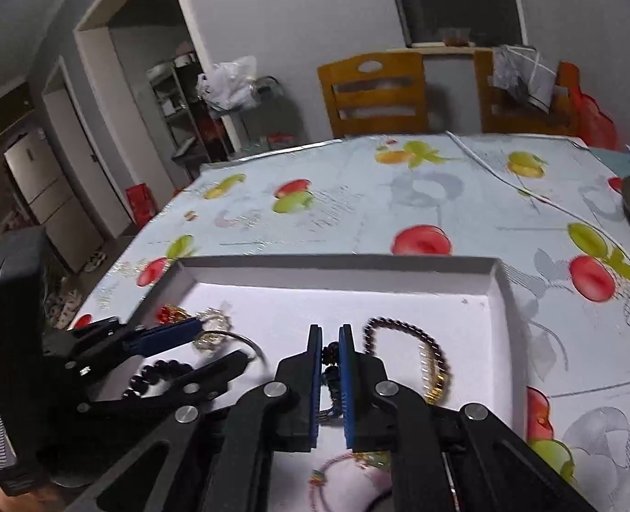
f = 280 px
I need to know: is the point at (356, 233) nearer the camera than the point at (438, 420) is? No.
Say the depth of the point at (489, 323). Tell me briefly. Approximately 16.1 cm.
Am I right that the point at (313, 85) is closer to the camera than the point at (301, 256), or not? No.
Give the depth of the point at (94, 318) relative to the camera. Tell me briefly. 30.7 cm or so.
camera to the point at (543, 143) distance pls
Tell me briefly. 33.1 cm from the camera.
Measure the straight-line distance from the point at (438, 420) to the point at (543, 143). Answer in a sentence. That's roughly 49.6 cm.
